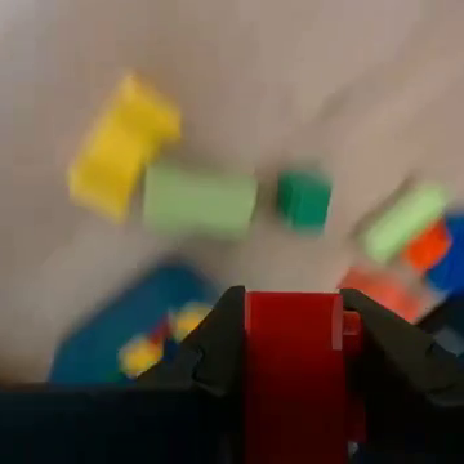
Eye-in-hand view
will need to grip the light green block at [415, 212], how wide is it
0.026 m
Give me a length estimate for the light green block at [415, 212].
0.066 m
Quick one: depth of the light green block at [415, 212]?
0.287 m
